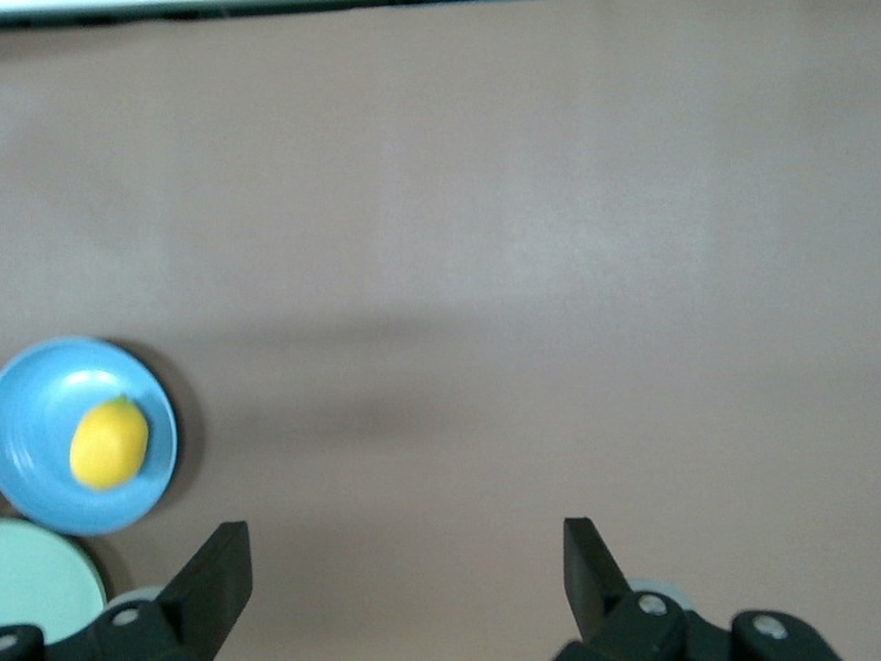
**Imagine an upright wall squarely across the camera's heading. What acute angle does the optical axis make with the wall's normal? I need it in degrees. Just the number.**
84

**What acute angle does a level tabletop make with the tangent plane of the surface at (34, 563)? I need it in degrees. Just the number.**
2

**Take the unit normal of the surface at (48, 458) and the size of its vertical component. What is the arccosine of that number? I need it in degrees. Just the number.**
9

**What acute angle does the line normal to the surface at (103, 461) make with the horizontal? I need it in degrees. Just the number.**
72

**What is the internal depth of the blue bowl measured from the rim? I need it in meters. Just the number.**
0.015

